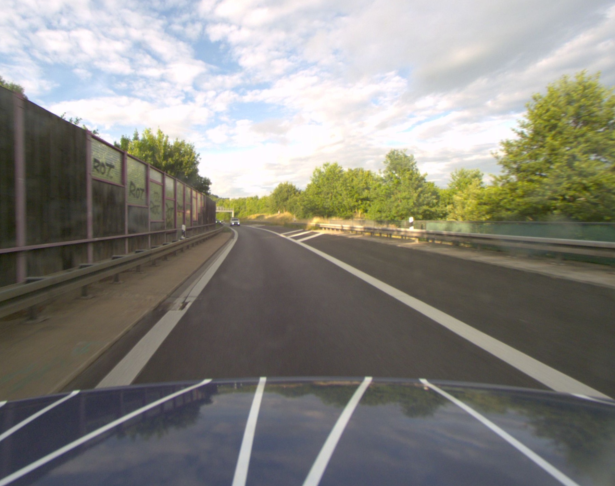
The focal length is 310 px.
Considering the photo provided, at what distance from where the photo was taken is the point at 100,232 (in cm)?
671

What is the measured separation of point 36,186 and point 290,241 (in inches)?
554

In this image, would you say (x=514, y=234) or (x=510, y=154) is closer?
(x=514, y=234)

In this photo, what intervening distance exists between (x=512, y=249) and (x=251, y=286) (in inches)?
328

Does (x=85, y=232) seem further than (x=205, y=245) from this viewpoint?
No

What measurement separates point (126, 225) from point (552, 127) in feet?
52.5

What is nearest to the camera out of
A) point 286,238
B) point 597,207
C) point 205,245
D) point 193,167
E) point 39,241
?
point 39,241

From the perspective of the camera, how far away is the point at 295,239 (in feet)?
64.8

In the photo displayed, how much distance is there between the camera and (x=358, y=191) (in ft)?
197

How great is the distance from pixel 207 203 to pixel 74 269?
19.0 meters

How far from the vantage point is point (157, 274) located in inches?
334

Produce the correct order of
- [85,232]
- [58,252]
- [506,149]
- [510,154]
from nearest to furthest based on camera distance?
[58,252], [85,232], [510,154], [506,149]

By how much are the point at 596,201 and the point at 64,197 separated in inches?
673

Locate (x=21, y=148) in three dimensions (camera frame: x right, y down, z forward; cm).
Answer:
(-446, -146, 415)

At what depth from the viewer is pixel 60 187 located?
5177 mm

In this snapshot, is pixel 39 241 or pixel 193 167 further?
pixel 193 167

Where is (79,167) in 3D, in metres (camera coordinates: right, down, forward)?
(-4.74, -1.54, 5.74)

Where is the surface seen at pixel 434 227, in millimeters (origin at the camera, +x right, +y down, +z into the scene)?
(5484, -755, 14933)

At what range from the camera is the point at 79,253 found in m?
5.85

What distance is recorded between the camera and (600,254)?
23.9 feet

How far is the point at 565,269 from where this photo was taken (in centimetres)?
803

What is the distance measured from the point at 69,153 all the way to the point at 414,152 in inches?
1302

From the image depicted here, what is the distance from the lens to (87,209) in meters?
6.10
